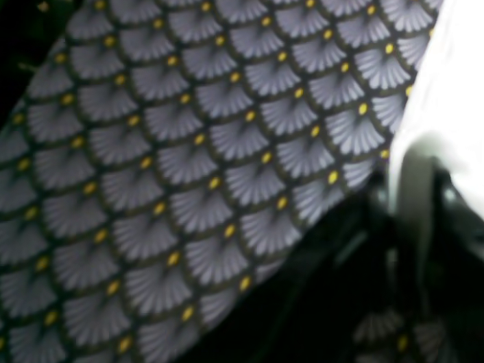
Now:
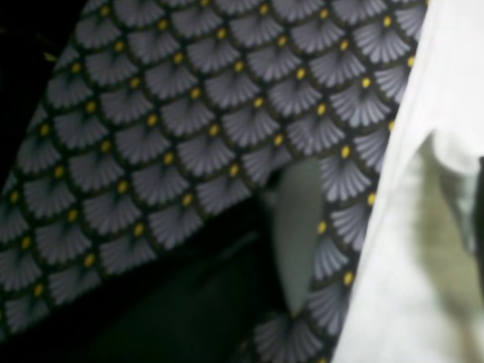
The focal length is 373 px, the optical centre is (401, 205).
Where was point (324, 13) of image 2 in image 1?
out of view
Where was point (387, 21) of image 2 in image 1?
out of view
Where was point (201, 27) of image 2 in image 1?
out of view
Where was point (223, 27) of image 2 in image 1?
out of view
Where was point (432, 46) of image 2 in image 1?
out of view
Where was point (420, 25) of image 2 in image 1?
out of view
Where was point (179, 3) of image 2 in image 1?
out of view
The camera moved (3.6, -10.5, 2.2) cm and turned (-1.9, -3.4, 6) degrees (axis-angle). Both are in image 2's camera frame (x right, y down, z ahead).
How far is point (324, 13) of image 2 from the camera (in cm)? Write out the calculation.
Match in image 1: out of view, so can't triangulate
Estimated depth ≈ 21.6 cm
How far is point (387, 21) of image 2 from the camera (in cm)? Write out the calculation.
Match in image 1: out of view, so can't triangulate
Estimated depth ≈ 20.9 cm
